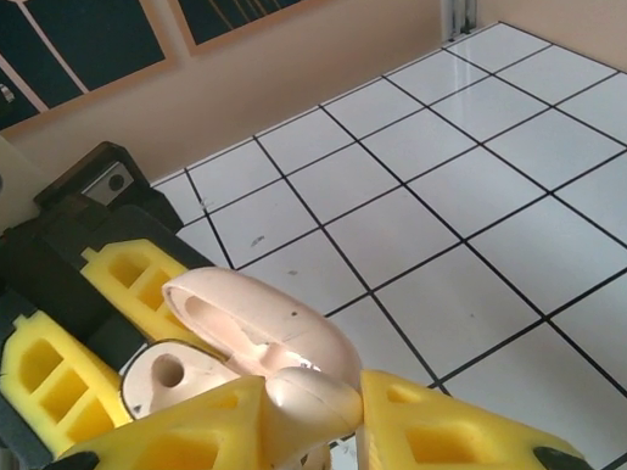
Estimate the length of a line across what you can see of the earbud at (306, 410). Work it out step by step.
Real size ≈ 1.5 cm
Edges: (285, 367), (322, 444)
Size in the image = √((322 - 285)² + (444 - 367)²) = 85 px
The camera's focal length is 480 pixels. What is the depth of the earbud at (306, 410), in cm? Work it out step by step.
Depth = focal length · real size / size in the image = 480 · 1.5 / 85 = 8.5 cm
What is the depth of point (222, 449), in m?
0.064
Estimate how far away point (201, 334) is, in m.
0.119
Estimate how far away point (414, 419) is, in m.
0.070
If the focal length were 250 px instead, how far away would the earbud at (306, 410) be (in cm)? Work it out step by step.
Depth = focal length · real size / size in the image = 250 · 1.5 / 85 = 4.4 cm
